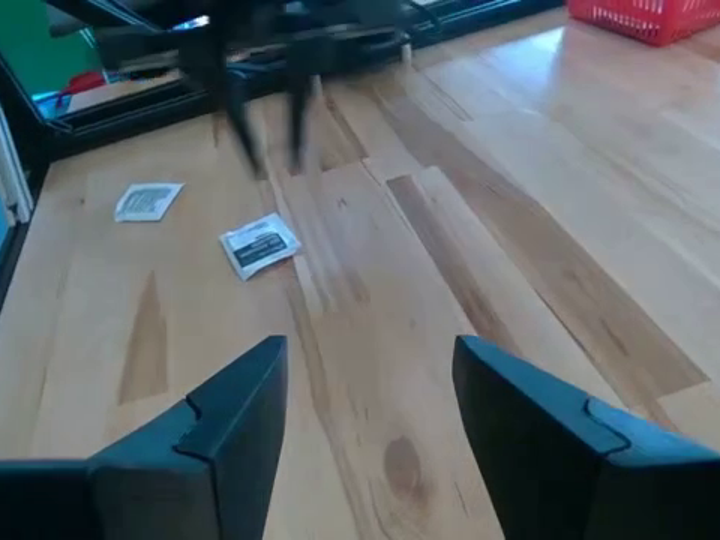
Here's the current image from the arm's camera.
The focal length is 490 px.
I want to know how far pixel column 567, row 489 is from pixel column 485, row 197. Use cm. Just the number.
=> 31.0
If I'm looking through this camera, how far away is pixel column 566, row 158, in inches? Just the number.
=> 14.8
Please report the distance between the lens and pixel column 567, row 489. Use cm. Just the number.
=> 6.6
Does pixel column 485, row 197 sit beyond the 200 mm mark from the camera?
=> yes
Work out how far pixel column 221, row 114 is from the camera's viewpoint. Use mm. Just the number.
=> 522
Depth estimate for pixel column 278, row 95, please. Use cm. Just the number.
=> 53.0
